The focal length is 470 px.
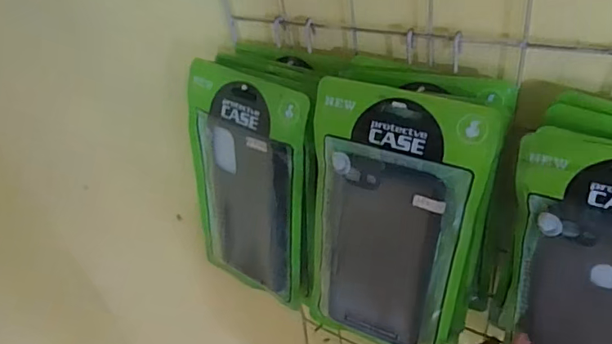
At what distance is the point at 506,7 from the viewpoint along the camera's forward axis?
0.884 ft

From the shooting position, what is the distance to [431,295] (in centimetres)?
32.6

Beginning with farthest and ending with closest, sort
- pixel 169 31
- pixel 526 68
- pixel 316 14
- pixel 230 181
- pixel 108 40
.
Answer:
pixel 169 31 → pixel 108 40 → pixel 230 181 → pixel 316 14 → pixel 526 68

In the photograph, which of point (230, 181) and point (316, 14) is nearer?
point (316, 14)

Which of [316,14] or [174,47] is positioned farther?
[174,47]

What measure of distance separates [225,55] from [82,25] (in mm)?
433

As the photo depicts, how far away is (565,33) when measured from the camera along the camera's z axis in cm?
25.8

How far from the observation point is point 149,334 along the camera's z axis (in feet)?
4.232

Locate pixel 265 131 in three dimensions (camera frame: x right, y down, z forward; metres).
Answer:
(-0.029, -0.029, 0.334)

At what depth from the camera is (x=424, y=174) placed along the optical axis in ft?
0.939

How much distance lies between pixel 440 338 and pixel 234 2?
0.993ft

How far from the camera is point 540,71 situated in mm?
275

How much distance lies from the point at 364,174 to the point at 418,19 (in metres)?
0.109

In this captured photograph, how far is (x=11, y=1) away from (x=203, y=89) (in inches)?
14.07

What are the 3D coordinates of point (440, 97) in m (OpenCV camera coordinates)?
(0.078, -0.043, 0.268)

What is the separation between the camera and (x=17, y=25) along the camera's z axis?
567 mm

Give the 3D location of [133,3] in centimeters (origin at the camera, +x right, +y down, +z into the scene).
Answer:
(-28.5, -27.9, 78.0)

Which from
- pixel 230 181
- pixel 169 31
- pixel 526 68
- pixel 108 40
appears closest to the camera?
pixel 526 68

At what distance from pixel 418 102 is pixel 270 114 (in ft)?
0.346

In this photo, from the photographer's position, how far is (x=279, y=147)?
0.333 metres

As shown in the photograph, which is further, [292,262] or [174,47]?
[174,47]

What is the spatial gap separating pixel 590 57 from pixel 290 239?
0.802ft

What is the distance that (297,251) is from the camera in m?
0.384
